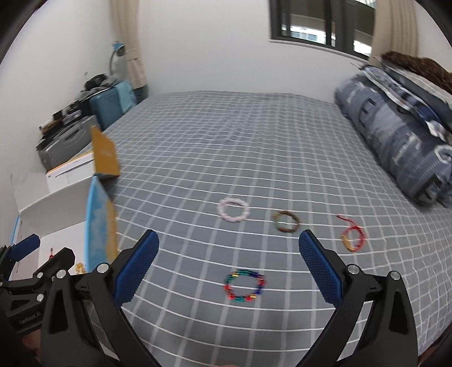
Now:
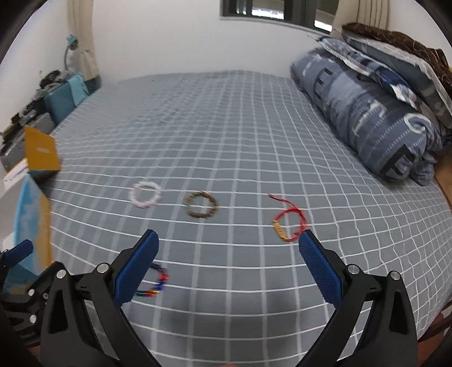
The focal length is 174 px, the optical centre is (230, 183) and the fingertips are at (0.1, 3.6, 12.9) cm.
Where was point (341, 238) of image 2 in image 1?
[387, 250]
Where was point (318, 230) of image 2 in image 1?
[372, 244]
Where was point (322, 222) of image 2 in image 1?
[375, 238]
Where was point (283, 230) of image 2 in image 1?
[349, 243]
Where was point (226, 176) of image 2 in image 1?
[301, 198]
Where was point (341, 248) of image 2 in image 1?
[387, 258]
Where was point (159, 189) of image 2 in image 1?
[247, 206]
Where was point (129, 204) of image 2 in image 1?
[218, 218]
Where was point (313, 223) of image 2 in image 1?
[368, 238]
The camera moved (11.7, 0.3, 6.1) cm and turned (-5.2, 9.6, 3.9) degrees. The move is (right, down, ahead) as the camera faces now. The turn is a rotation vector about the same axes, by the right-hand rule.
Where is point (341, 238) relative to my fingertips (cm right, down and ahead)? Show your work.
In image 1: (387, 250)
Lens distortion: too large to triangulate
Estimated depth ≈ 26.0 cm
Right of the camera ≈ 20.3 cm
Down from the camera ≈ 10.0 cm
Offset = (right, down, depth) - fingertips = (20.3, 10.0, 26.0) - (0.1, 3.6, 12.9) = (20.2, 6.4, 13.1) cm
Between the fingers? no
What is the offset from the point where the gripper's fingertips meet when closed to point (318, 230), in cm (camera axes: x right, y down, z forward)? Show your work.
In image 1: (372, 244)
Lens distortion: too large to triangulate
Estimated depth ≈ 27.6 cm
Right of the camera ≈ 15.8 cm
Down from the camera ≈ 8.4 cm
Offset = (right, down, depth) - fingertips = (15.8, 8.4, 27.6) - (0.1, 3.6, 12.9) = (15.7, 4.8, 14.7) cm
Between the fingers? no
